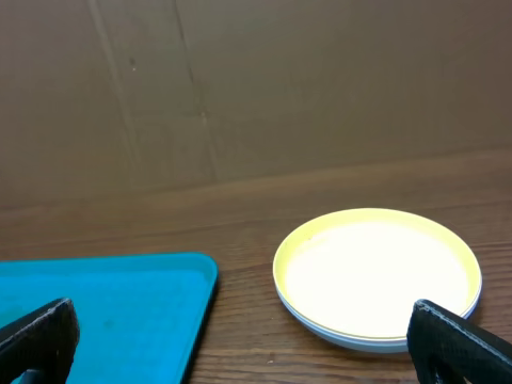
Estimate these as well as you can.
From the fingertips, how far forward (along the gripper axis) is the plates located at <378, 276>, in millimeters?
The plates located at <378, 276>: 208 millimeters.

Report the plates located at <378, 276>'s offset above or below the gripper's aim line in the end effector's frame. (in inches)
Go 5.9 inches down.

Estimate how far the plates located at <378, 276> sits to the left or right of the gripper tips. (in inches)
That's 5.3 inches right.

